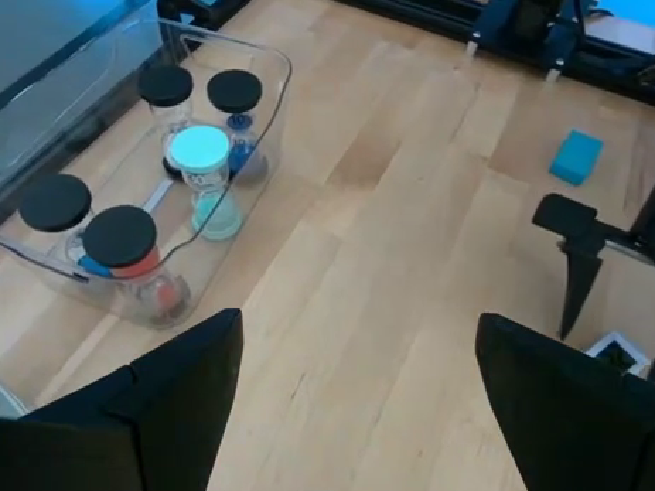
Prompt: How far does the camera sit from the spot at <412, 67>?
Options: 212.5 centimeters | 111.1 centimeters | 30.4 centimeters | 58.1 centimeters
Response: 58.1 centimeters

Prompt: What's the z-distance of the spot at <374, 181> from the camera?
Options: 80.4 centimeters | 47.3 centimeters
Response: 47.3 centimeters

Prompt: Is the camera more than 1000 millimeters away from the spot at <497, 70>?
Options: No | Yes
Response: No

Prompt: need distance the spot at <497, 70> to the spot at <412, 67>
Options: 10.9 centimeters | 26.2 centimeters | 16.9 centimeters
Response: 10.9 centimeters

